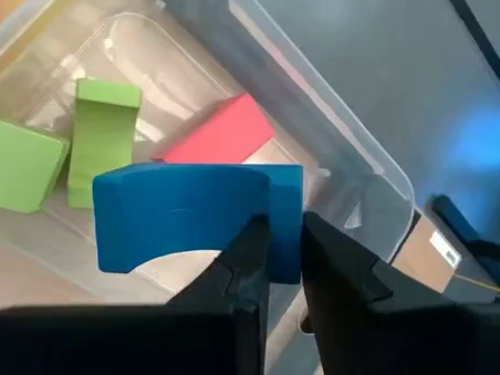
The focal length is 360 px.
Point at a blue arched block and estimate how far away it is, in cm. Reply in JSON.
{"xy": [183, 222], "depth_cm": 12.1}
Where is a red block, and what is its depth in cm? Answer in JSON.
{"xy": [219, 132], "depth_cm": 19.2}
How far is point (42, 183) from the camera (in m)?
0.134
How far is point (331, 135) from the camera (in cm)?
23.4
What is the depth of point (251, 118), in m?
0.200
